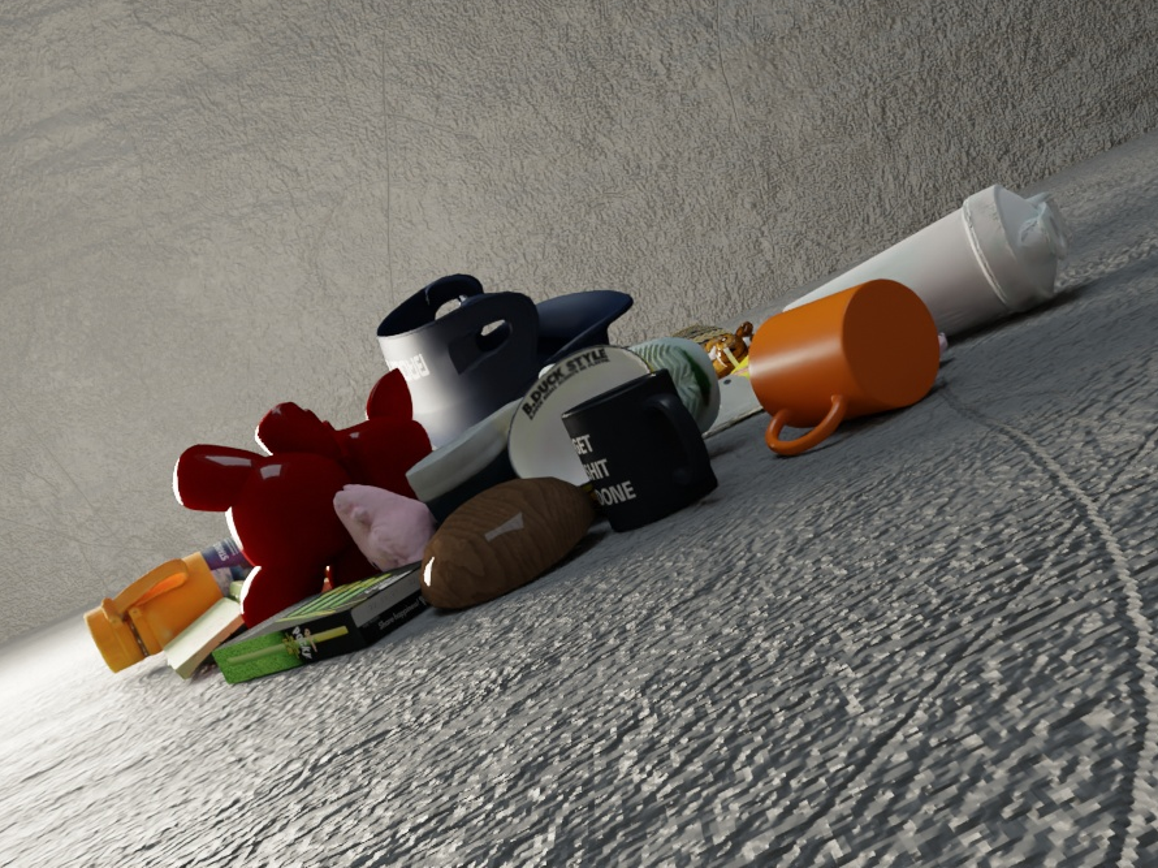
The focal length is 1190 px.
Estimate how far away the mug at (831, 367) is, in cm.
73.4
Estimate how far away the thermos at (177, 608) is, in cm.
110.0
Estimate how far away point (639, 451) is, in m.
0.68
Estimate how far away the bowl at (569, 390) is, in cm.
83.1
